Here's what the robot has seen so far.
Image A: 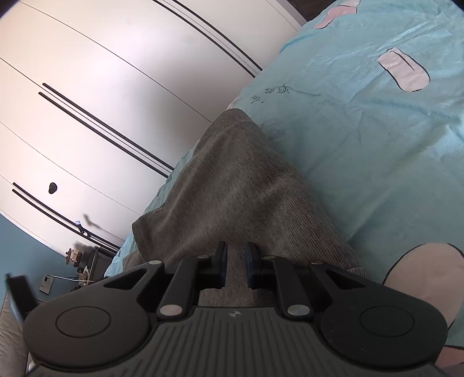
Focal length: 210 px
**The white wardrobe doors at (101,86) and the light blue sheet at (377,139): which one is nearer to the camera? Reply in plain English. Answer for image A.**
The closer one is the light blue sheet.

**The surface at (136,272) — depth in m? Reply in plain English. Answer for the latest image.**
About 0.079 m.

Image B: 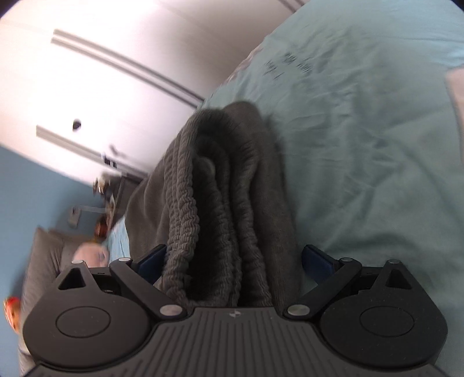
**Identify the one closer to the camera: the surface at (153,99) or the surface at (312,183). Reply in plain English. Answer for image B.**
The surface at (312,183) is closer to the camera.

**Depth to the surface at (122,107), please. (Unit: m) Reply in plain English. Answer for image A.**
1.046 m.

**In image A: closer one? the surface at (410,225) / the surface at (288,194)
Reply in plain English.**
The surface at (410,225) sits closer.

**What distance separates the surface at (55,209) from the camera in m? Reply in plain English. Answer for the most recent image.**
The surface at (55,209) sits about 1.388 m away.

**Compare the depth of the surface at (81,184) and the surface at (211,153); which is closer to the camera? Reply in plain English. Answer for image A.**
The surface at (211,153), it seems.

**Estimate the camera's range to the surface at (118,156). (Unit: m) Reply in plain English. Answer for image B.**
Around 1.524 m.

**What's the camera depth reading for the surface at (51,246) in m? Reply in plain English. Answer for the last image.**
Close to 1.054 m.

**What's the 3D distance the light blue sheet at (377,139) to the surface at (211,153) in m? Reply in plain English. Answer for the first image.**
Best guess: 0.158 m.

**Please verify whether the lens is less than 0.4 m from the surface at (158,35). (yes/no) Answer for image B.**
No

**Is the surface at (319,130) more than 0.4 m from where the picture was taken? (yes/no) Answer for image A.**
No

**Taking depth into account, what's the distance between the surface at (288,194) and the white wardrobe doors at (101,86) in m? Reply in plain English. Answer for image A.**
Looks like 1.284 m.

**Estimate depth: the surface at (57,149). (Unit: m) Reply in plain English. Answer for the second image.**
Roughly 1.324 m from the viewpoint.

